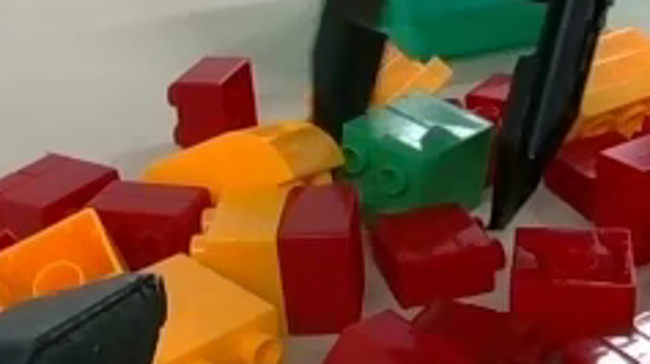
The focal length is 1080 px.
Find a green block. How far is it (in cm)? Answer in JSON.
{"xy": [418, 149], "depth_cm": 30.5}
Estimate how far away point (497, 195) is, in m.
0.32
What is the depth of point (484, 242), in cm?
29.0
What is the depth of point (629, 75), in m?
0.36
